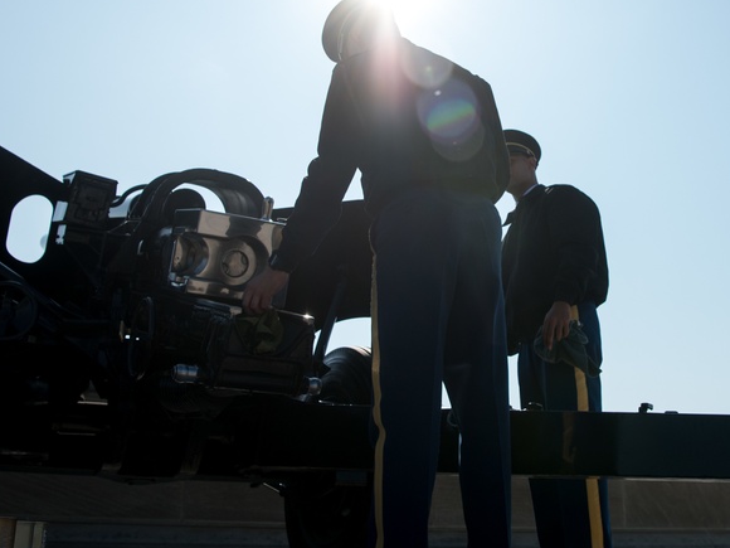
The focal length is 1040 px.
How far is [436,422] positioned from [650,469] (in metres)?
0.66

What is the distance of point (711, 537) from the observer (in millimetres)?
6641

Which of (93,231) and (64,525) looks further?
(64,525)

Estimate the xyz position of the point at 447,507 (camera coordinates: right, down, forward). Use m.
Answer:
(0.46, 1.28, 5.78)

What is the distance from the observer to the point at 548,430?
2.88 metres

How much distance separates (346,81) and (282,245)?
496 millimetres

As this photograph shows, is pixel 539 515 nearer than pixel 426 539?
No

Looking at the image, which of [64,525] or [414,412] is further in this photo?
[64,525]

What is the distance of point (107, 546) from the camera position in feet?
15.6

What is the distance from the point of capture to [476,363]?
2.68m

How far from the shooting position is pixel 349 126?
2786 millimetres

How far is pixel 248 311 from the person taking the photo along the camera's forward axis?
105 inches

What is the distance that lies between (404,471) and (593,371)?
1318 mm

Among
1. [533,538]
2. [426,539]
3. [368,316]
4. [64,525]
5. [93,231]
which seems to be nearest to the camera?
[426,539]

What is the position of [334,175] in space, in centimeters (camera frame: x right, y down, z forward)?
(-8, -26, 276)

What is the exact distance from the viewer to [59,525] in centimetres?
471

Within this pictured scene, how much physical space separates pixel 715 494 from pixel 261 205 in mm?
4786

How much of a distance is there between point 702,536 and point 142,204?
16.1 feet

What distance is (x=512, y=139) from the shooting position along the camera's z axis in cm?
419

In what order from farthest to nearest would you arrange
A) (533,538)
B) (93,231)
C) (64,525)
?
(533,538)
(64,525)
(93,231)

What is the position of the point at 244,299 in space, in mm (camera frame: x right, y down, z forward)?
(-302, 63, 2652)

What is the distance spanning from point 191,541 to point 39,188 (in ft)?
7.46

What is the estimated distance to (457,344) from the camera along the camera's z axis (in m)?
2.71
